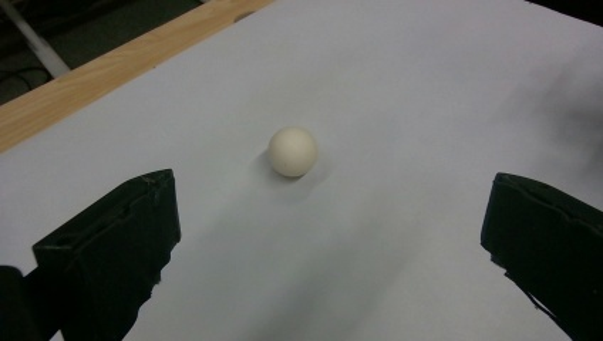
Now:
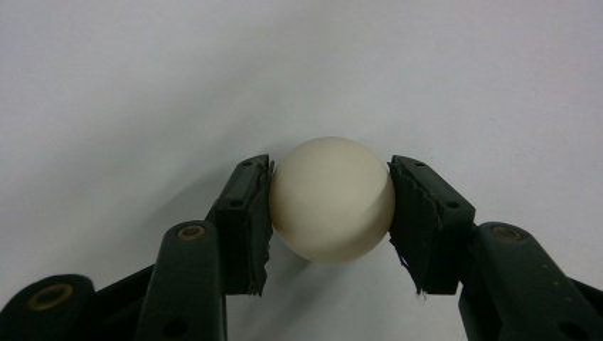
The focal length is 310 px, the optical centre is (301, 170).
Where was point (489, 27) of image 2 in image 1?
[374, 90]
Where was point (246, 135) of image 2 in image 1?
[259, 141]
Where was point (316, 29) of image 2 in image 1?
[290, 98]
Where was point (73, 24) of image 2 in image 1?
[180, 106]
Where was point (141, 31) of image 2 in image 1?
[210, 106]
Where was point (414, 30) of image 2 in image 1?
[337, 94]
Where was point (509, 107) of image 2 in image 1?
[387, 120]
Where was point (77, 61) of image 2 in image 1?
[182, 119]
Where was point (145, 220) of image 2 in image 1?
[212, 178]
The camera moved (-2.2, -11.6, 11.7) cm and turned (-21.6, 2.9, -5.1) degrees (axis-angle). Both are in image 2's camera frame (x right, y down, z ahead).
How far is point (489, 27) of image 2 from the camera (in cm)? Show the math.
Match in image 1: (374, 90)
Lens distortion: small
Corrected for the turn = (374, 90) rotated by (21.6, -2.9, 5.1) degrees = (384, -45)
Disparity in x = 384 - 489 = -105 px
Pixels from centre = 384 - 301 = 83 px
Depth = (focal length × move right - pixels from centre × move ahead) / disparity = (310 × (-2.2) - 83 × 11.7) / (-105) = (-682 - 971.1) / (-105) = -1653.1 / (-105) = 15.7 cm
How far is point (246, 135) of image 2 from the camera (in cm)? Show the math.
Match in image 1: (259, 141)
Lens distortion: small
Corrected for the turn = (259, 141) rotated by (21.6, -2.9, 5.1) degrees = (245, 7)
Disparity in y = 7 - 135 = -128 px
Pixels from centre = 7 - 170 = -163 px
Depth = (focal length × move down - pixels from centre × move ahead) / disparity = (310 × (-11.6) - (-163) × 11.7) / (-128) = (-3596 - (-1907.1)) / (-128) = -1688.9 / (-128) = 13.2 cm
